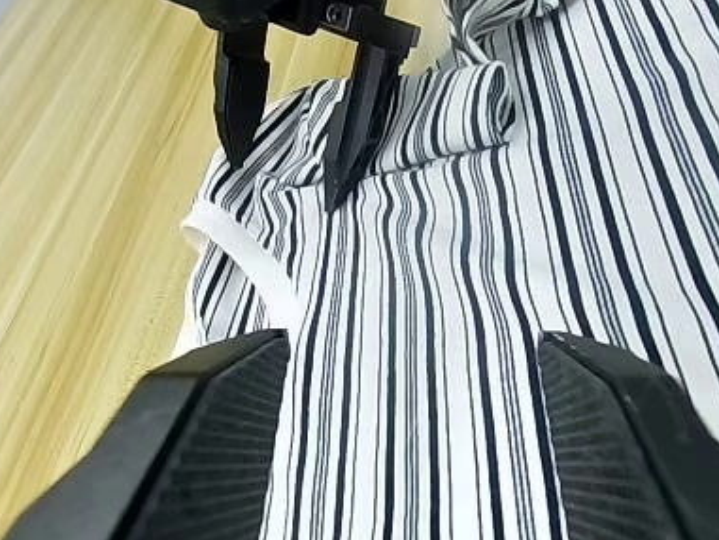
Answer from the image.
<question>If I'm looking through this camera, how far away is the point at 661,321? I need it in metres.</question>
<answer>~0.162 m.</answer>
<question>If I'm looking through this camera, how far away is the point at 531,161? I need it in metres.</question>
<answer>~0.230 m.</answer>
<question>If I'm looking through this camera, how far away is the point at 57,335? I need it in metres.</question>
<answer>~0.366 m.</answer>
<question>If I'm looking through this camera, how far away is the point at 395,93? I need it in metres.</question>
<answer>~0.295 m.</answer>
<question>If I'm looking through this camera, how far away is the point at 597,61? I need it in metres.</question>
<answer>~0.242 m.</answer>
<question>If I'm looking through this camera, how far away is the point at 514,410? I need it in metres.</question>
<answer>~0.171 m.</answer>
